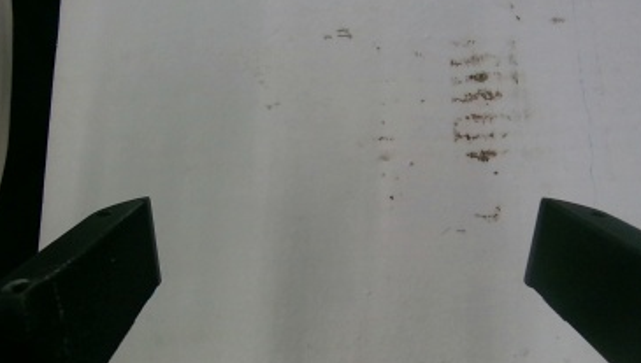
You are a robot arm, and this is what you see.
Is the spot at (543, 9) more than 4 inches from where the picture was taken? Yes
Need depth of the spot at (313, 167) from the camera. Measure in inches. Roughly 8.2 inches
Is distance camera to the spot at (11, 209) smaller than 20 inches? Yes
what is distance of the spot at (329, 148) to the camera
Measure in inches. Roughly 8.3 inches
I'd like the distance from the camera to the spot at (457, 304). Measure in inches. Roughly 8.0 inches
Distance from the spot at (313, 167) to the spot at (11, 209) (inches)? Roughly 6.7 inches
